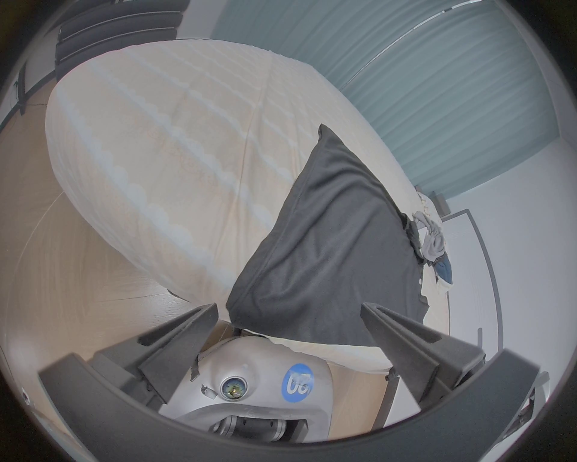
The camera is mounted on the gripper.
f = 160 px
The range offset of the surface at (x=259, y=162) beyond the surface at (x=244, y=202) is 2.9 centimetres.
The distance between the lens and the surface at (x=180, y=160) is 12.6 centimetres.
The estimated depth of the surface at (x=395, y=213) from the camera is 44.5 centimetres.
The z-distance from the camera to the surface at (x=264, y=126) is 21.6 centimetres.
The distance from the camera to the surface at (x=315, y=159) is 25.0 centimetres.
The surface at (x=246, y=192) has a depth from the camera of 15.9 centimetres.
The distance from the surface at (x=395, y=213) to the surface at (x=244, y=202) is 49.0 centimetres.
